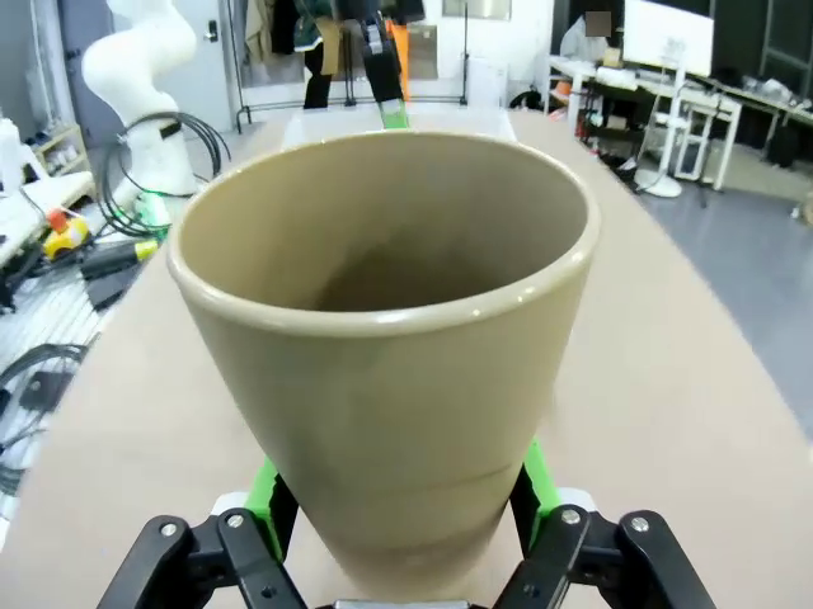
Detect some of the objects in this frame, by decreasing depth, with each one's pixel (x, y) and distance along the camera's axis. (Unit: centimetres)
1. hanging jacket: [282, 14], 302.0 cm
2. hanging jacket: [259, 15], 299.4 cm
3. hanging jacket: [315, 26], 280.5 cm
4. white desk: [724, 108], 247.9 cm
5. white computer monitor: [654, 34], 220.1 cm
6. white desk: [19, 221], 75.8 cm
7. white desk: [663, 405], 29.8 cm

